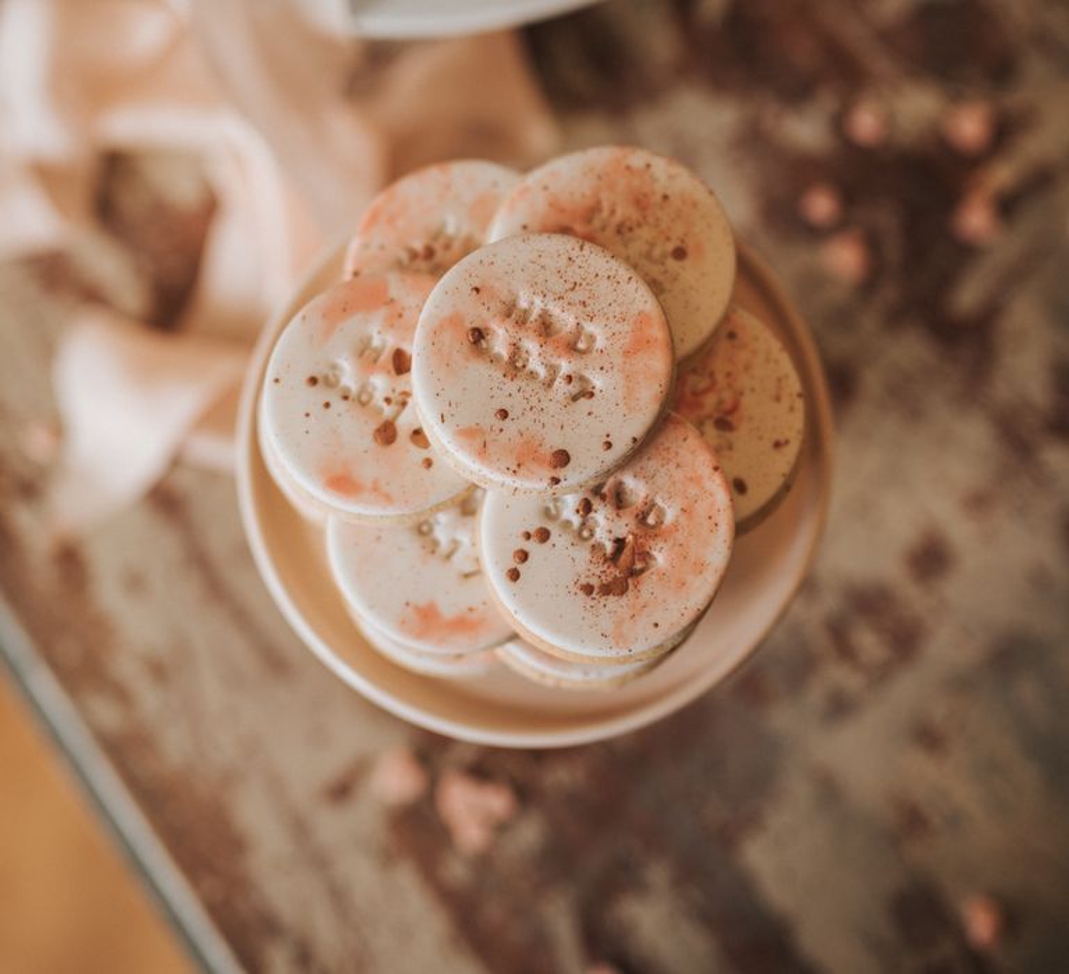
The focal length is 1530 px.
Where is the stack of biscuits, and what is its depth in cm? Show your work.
Position in the image: (535, 419)
Endpoints: (447, 678), (622, 148)
Size in the image = sqrt((622 - 447)^2 + (678 - 148)^2) = 558 px
Actual size: about 13.0 cm
Distance from the camera = focal length * actual size / size in the image = 1530 * 13.0 / 558 = 35.6 cm
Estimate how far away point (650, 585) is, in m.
0.353
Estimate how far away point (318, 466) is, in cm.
35.5
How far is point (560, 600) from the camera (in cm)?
35.0
